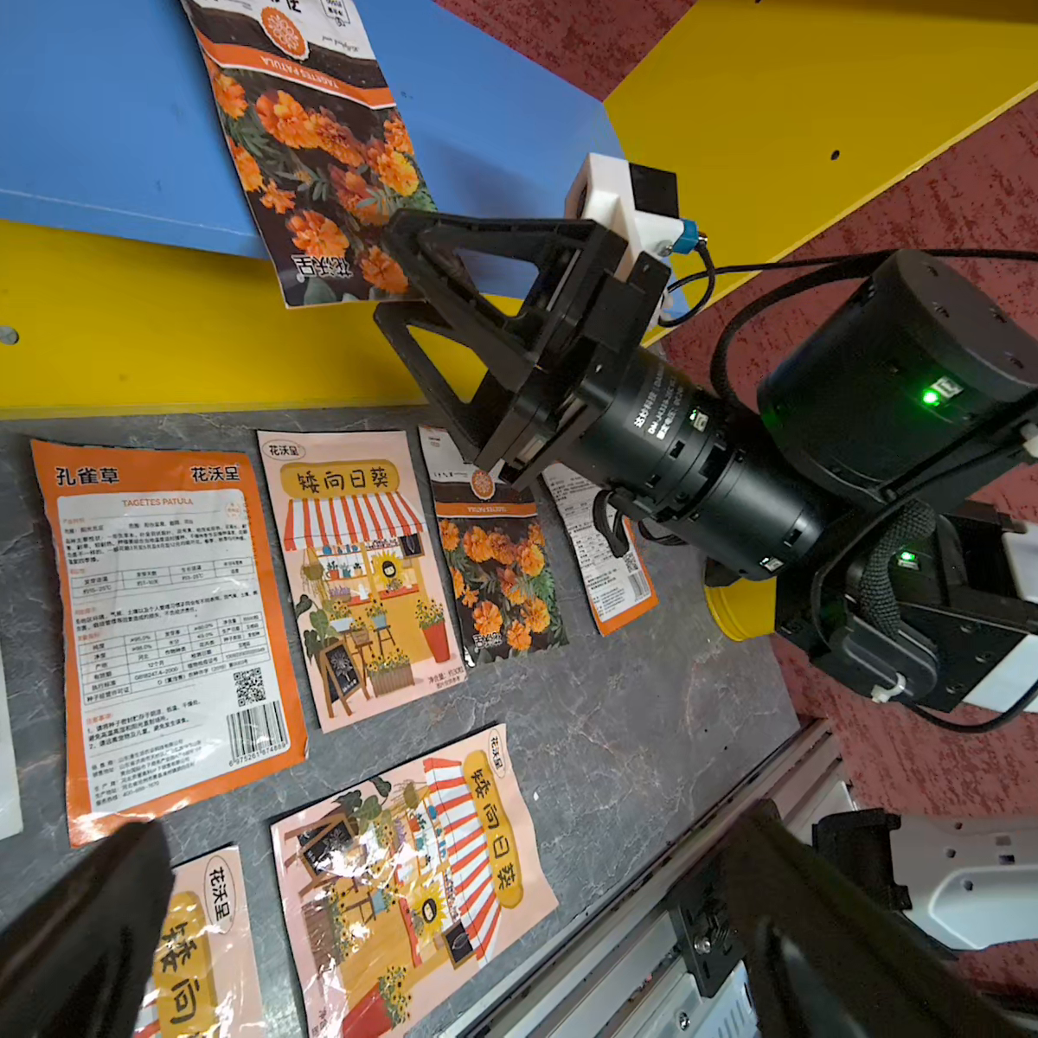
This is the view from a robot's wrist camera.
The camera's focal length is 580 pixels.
Q: Compute the real length of the orange packet at pixel (x=183, y=701). (in centimetres)
A: 16.9cm.
Q: At what distance from the camera does the orange packet at pixel (x=183, y=701) appear (centimetres)?
A: 28.5cm.
